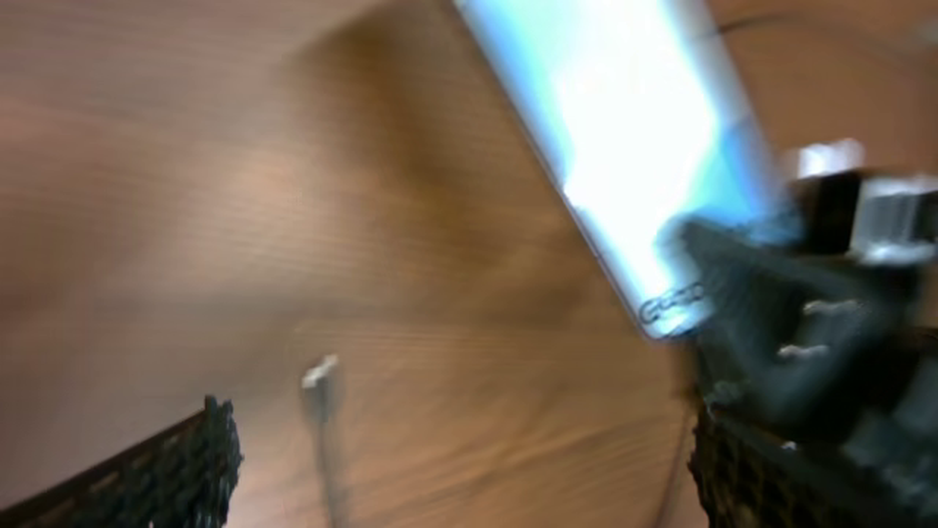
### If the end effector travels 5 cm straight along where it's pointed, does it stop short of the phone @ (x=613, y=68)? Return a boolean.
True

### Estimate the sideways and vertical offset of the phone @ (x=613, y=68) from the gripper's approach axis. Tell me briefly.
It's 5.2 cm right and 6.0 cm up.

